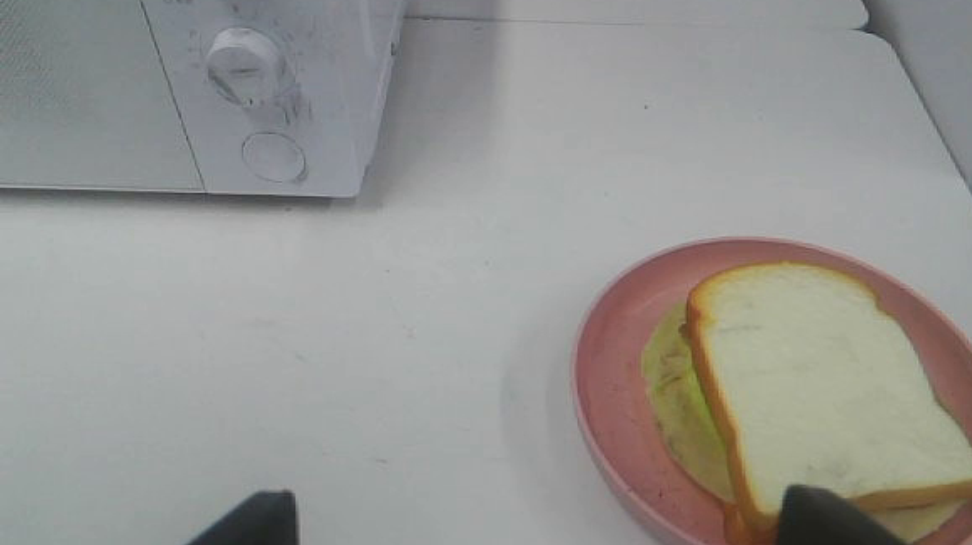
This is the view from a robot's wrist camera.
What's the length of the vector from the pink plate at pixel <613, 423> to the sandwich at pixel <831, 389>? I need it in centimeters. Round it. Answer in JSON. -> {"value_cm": 10}
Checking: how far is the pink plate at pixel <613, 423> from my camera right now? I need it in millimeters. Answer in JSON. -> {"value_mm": 416}
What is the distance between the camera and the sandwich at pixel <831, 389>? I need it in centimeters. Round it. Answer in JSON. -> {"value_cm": 38}
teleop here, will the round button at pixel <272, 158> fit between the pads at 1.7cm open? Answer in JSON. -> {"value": false}
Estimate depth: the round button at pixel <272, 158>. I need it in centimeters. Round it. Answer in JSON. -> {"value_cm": 49}
